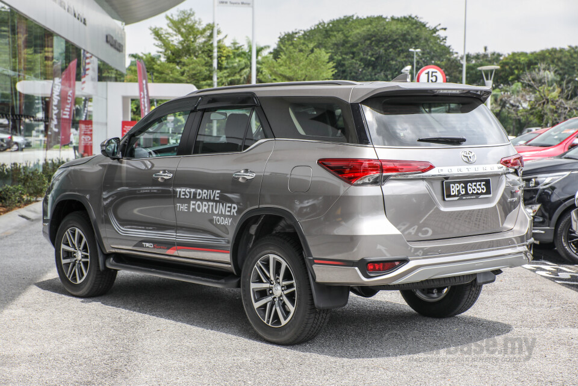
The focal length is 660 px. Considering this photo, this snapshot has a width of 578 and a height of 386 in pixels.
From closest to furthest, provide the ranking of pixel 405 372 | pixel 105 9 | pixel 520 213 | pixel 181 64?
pixel 405 372 < pixel 520 213 < pixel 105 9 < pixel 181 64

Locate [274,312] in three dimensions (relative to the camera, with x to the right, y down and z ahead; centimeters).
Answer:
(-10, 84, 466)

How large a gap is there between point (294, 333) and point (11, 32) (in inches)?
549

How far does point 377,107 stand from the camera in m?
4.32

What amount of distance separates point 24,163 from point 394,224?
48.2 feet

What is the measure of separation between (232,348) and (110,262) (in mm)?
1865

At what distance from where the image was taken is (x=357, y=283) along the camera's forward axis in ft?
13.5

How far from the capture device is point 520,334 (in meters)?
4.92

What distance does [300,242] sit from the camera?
446 centimetres

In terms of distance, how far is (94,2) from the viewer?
1089 inches

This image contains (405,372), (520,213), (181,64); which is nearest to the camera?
(405,372)

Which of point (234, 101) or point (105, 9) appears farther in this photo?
point (105, 9)

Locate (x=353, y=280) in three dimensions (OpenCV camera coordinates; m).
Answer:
(0.40, 0.55, 4.12)

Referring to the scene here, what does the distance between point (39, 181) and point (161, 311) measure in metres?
11.8

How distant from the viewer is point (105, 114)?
101 feet

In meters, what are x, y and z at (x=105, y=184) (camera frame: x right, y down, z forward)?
(-1.67, -0.08, 5.98)

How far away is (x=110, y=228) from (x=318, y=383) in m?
2.85

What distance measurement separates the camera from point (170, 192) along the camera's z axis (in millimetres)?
5355

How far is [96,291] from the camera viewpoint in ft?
20.3

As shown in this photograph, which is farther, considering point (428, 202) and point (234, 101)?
point (234, 101)

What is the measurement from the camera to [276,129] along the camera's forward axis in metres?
4.75

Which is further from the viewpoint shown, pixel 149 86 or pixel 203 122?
pixel 149 86

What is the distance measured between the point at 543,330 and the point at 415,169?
1.85 meters
